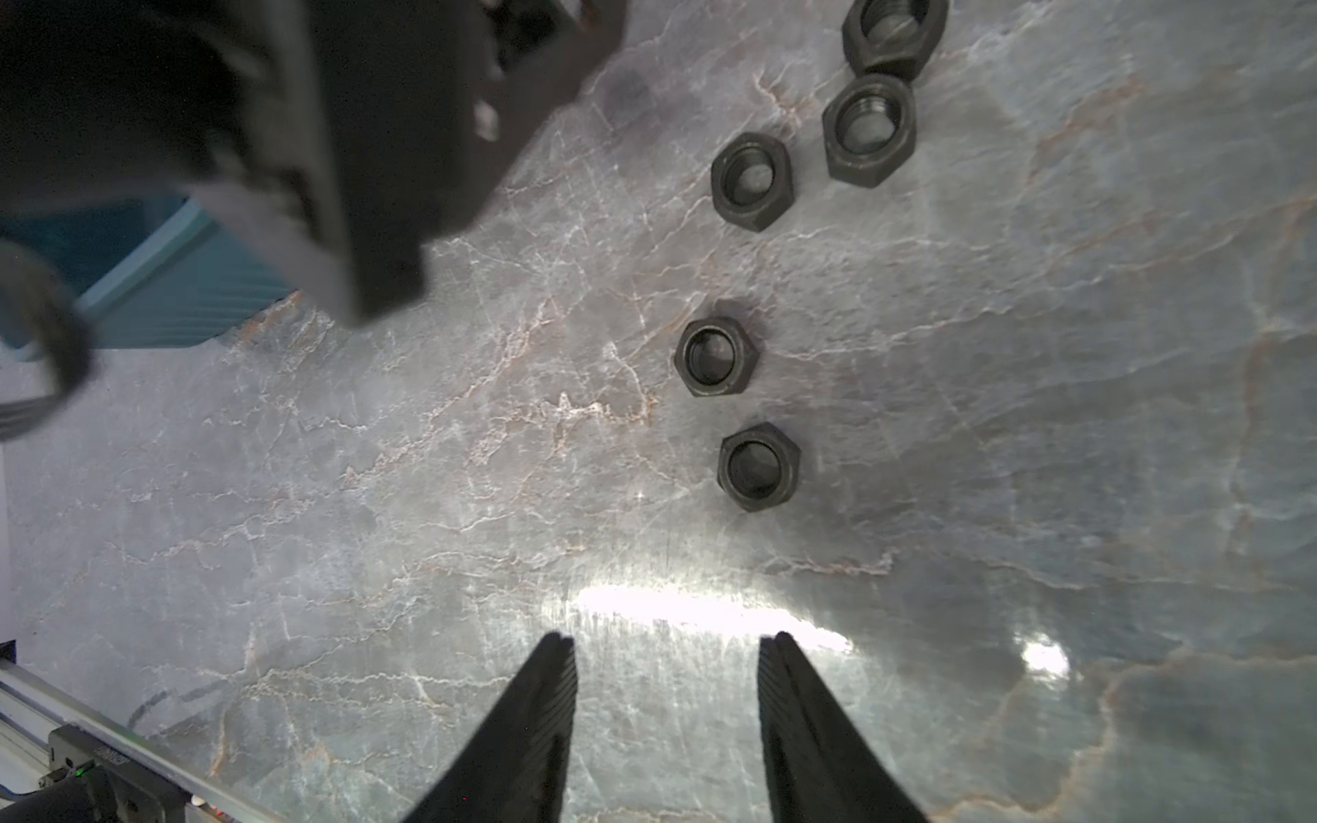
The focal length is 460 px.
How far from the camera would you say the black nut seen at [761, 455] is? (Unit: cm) It's 12.9 cm away.
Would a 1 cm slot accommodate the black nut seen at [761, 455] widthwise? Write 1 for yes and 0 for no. 0
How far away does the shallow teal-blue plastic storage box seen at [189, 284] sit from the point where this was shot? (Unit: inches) Its depth is about 6.9 in.
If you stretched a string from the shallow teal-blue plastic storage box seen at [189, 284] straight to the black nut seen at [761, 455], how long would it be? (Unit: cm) About 22.1 cm apart.
